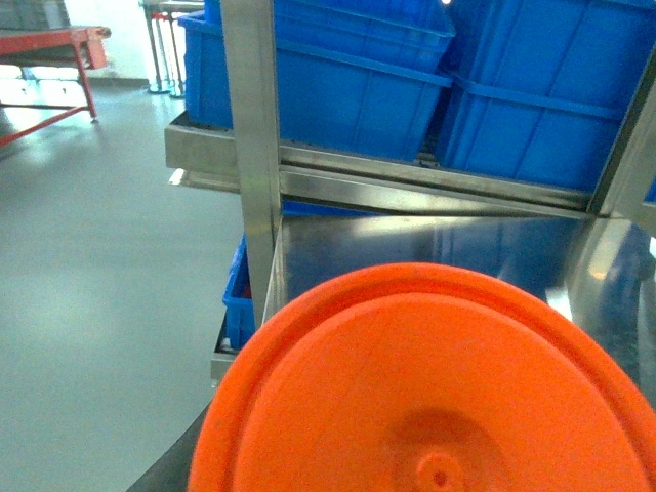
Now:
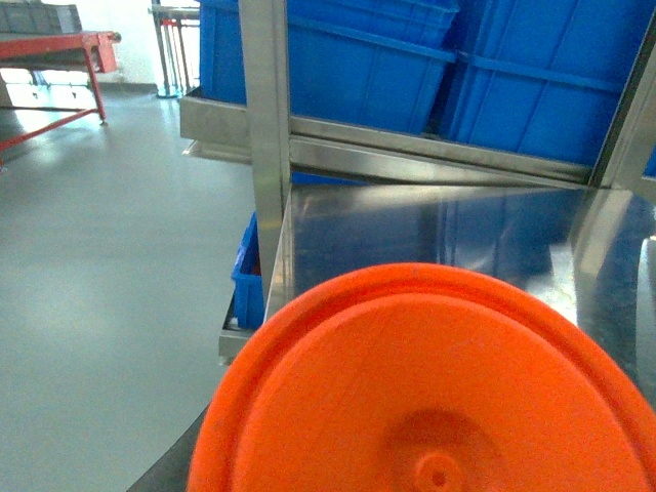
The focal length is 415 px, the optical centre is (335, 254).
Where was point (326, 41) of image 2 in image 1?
[317, 66]
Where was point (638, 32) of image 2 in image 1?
[639, 60]
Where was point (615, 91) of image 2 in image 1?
[615, 118]
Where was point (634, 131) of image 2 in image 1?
[635, 162]
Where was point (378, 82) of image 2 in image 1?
[372, 107]
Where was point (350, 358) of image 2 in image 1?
moved
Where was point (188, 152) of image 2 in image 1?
[174, 180]
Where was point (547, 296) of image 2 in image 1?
hidden
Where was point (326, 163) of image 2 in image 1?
[317, 194]
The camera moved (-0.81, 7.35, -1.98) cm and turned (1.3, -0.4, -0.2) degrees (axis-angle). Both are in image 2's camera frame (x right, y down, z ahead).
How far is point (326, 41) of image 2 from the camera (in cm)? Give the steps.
In image 1: (317, 66)
Lens distortion: small
With the camera's turn undone = (317, 66) rotated by (-1.3, 0.4, 0.2) degrees = (321, 77)
Shift in y = 77 − 41 = 36 px
Pixels from centre = 77 − 254 = -177 px
Depth = (focal length × move down − pixels from centre × move ahead) ÷ shift = (415 × 7.35 − (-177) × (-1.98)) ÷ 36 = (3050.25 − 350.46) ÷ 36 = 2699.79 ÷ 36 = 75.0 cm
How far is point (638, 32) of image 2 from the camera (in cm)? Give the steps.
In image 1: (639, 60)
Lens distortion: small
With the camera's turn undone = (639, 60) rotated by (-1.3, 0.4, 0.2) degrees = (641, 71)
Shift in y = 71 − 32 = 39 px
Pixels from centre = 71 − 254 = -183 px
Depth = (focal length × move down − pixels from centre × move ahead) ÷ shift = (415 × 7.35 − (-183) × (-1.98)) ÷ 39 = (3050.25 − 362.34) ÷ 39 = 2687.91 ÷ 39 = 68.9 cm
